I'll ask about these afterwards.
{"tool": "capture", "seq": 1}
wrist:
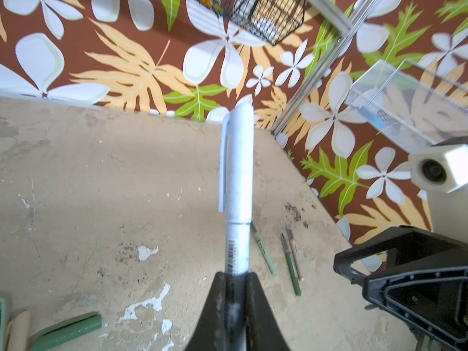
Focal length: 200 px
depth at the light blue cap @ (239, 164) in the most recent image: 9.6 cm
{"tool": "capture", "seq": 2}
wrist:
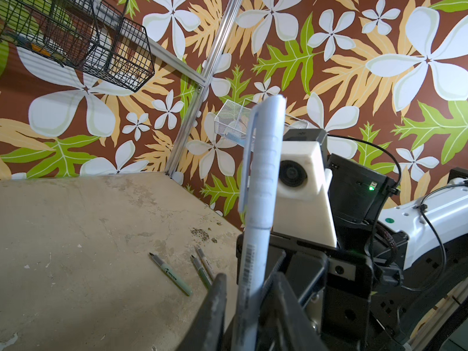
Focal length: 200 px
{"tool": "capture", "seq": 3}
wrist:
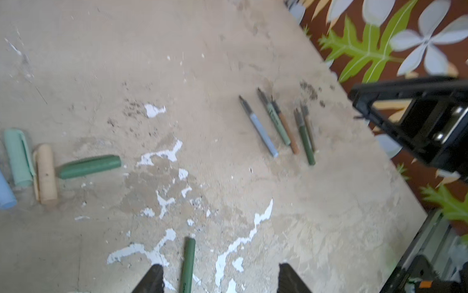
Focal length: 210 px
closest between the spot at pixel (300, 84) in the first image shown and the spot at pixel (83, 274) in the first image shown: the spot at pixel (83, 274) in the first image shown
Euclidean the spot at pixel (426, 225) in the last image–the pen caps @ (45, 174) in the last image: 70.8 cm
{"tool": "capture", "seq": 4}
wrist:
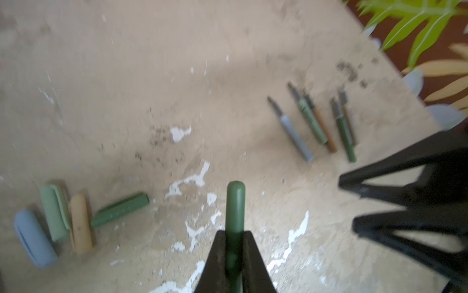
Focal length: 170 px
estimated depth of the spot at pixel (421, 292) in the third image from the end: 29.8 cm
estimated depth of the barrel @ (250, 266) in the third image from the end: 9.0 cm
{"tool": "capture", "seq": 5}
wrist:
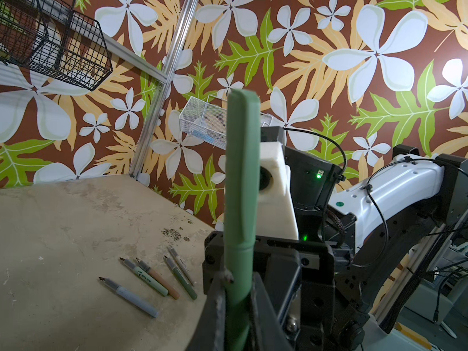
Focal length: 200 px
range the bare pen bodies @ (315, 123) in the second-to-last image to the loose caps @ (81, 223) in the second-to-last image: 34.5 cm
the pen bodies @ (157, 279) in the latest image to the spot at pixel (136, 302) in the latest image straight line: 6.1 cm
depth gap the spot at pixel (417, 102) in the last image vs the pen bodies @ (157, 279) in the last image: 15.7 cm
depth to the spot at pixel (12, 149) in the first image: 30.4 cm
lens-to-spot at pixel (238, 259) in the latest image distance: 7.4 cm
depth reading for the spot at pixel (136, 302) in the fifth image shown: 34.2 cm
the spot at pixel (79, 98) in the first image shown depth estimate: 44.1 cm
